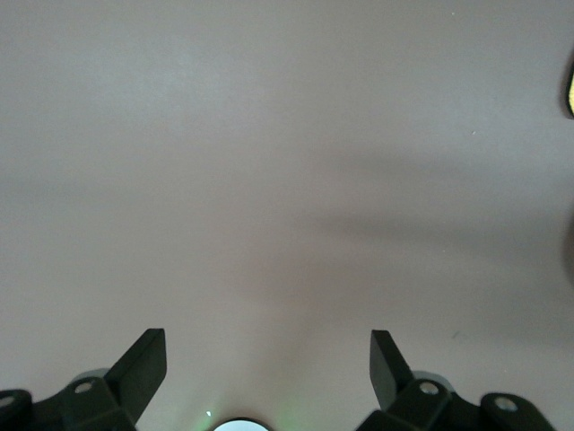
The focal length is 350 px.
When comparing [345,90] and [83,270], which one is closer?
[345,90]

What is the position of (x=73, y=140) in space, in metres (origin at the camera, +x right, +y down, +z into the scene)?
(-0.354, -0.129, 0.566)

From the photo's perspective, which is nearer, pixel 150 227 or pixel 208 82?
pixel 208 82

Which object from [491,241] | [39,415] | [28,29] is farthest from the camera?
[491,241]

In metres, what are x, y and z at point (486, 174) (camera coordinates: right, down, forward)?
(0.332, -0.075, 0.582)

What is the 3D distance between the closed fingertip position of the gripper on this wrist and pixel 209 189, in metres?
0.455

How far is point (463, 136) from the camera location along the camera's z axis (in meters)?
0.565

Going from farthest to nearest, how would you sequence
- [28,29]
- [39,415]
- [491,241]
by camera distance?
[491,241], [28,29], [39,415]

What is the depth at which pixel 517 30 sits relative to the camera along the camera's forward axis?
0.522 metres

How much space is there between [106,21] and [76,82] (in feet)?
0.338

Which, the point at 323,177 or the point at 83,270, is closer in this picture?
the point at 323,177

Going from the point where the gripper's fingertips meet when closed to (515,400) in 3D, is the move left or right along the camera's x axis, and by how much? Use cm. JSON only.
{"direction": "right", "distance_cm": 7.3}

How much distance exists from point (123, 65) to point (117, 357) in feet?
1.766

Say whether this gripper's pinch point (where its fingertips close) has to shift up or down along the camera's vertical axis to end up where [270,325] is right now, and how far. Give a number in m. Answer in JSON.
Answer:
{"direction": "down", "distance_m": 0.140}

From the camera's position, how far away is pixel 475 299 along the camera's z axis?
647 millimetres

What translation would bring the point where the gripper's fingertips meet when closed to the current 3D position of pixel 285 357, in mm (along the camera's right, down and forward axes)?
(2, 210, 519)

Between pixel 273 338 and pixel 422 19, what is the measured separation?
59.8cm

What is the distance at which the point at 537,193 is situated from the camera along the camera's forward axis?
1.940 feet

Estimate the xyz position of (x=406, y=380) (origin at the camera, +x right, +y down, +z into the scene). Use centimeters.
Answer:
(3.9, 5.3, 11.4)

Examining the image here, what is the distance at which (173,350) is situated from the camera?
0.678m

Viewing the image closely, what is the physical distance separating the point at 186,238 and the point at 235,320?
18.2 centimetres

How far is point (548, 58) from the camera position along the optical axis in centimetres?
53.3

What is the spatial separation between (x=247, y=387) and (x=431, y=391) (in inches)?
26.73

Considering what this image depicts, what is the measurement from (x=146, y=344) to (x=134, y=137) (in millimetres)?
506

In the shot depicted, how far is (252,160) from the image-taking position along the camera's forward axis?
0.573 metres

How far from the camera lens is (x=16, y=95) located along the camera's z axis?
0.547 metres

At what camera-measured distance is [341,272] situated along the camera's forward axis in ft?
2.066
